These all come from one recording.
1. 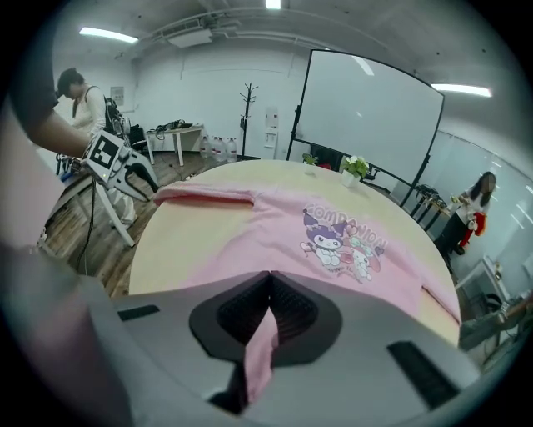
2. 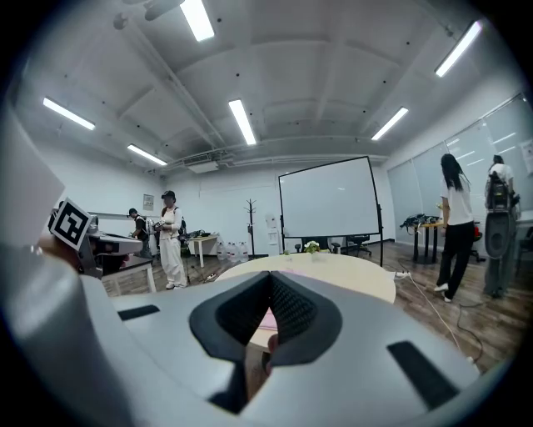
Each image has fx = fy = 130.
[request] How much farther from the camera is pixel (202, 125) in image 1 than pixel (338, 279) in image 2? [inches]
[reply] 75.5
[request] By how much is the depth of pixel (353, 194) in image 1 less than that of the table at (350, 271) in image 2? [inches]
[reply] 4.6
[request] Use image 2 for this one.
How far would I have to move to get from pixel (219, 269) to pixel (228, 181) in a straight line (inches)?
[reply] 103.5
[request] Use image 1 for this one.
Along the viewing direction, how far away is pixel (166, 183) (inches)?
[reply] 67.1
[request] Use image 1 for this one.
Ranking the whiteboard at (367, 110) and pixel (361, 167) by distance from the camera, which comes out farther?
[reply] whiteboard at (367, 110)
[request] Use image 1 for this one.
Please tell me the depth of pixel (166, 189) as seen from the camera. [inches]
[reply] 10.3
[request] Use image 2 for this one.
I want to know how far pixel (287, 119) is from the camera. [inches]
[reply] 114.2
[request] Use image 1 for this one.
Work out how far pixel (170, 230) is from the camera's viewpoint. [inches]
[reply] 8.0
